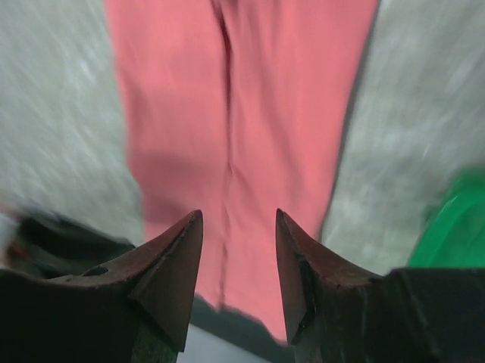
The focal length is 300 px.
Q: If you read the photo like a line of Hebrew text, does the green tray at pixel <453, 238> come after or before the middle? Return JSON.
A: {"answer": "before"}
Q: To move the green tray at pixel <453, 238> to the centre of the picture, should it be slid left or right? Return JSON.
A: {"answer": "left"}
